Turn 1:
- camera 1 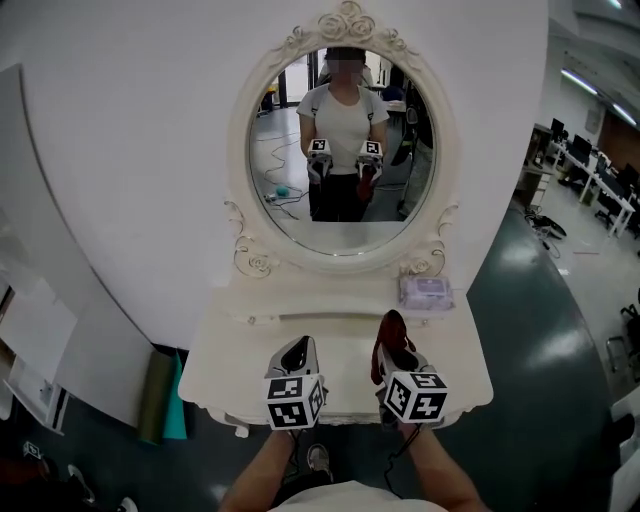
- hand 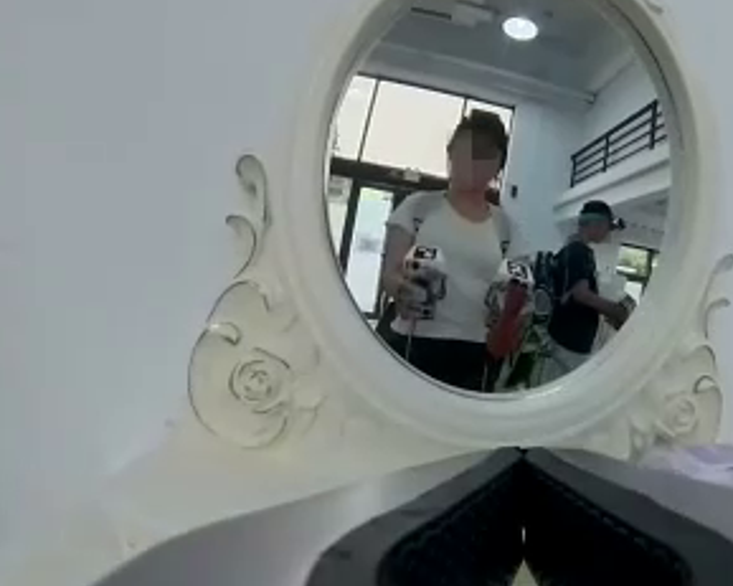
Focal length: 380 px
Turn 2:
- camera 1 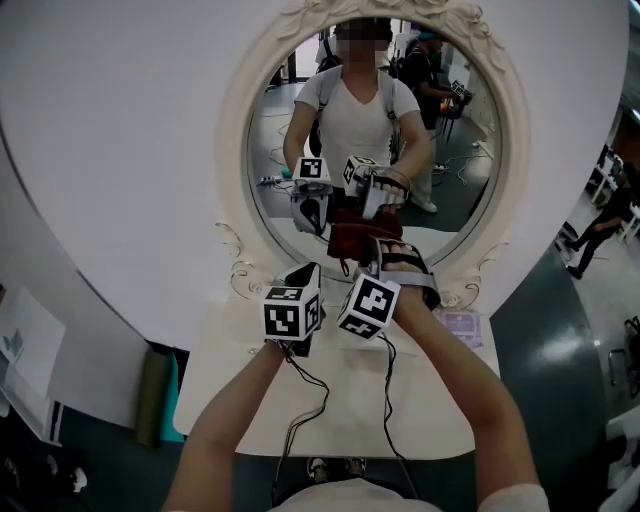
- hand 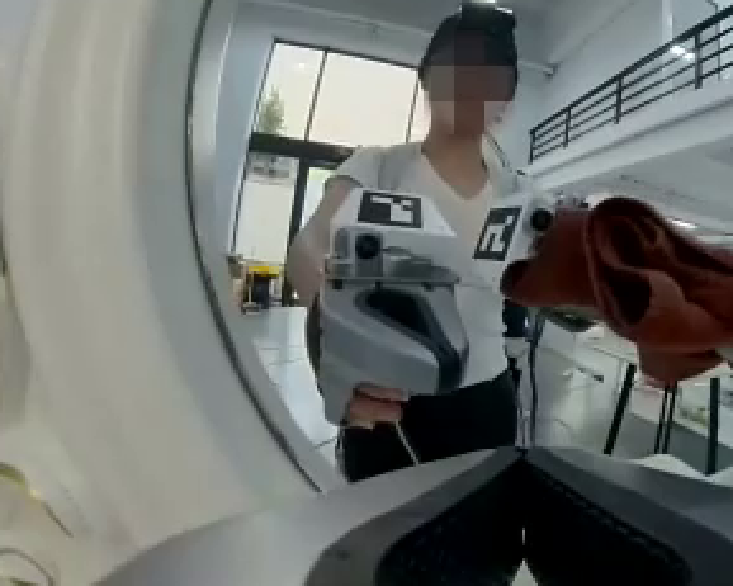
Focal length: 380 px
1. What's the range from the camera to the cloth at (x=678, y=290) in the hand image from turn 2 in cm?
around 8.5 centimetres
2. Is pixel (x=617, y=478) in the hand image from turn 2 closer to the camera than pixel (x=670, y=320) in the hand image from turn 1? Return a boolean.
true
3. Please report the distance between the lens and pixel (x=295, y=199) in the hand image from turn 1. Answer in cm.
around 39.6 centimetres
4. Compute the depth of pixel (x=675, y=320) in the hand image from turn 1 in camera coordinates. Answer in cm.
around 35.4 centimetres
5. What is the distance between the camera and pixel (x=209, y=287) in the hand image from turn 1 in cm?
around 41.9 centimetres
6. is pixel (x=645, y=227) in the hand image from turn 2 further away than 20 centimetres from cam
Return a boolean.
false
